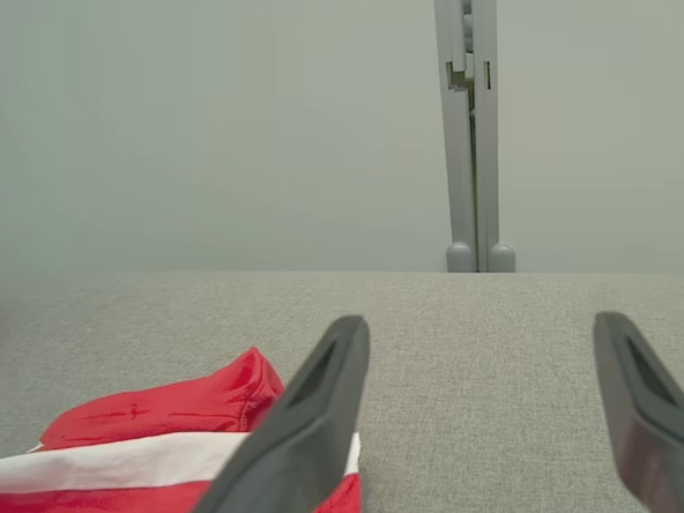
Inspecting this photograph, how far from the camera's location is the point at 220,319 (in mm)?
489

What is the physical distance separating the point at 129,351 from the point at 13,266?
0.80 meters

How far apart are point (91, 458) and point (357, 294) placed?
0.26m

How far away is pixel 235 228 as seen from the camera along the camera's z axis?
0.97 meters

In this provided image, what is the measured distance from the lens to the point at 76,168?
100.3cm

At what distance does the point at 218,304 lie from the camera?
52.1cm

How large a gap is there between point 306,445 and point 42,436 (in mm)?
336

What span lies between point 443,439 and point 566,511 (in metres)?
0.08

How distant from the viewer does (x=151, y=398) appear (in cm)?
38.0

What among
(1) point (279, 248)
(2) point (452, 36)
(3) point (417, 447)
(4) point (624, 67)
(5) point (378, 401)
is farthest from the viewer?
(1) point (279, 248)

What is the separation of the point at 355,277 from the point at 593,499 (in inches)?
12.30

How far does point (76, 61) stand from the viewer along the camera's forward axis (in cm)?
91.7

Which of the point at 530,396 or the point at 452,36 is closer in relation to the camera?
the point at 530,396

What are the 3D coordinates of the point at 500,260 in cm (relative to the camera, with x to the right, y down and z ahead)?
(24.2, 0.6, 84.8)

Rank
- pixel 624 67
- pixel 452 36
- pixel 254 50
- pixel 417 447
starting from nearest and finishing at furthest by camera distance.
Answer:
pixel 417 447
pixel 624 67
pixel 452 36
pixel 254 50

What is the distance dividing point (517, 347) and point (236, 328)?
221 mm

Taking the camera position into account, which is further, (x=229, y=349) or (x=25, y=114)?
(x=25, y=114)

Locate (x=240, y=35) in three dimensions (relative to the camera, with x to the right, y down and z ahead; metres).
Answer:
(-0.131, -0.298, 0.825)

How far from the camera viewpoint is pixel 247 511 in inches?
2.80

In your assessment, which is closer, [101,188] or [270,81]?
[270,81]

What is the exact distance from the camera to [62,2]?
0.88m

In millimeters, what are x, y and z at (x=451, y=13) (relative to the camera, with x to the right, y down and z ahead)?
(139, -310, 727)

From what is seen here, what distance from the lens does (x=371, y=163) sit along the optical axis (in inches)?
33.49
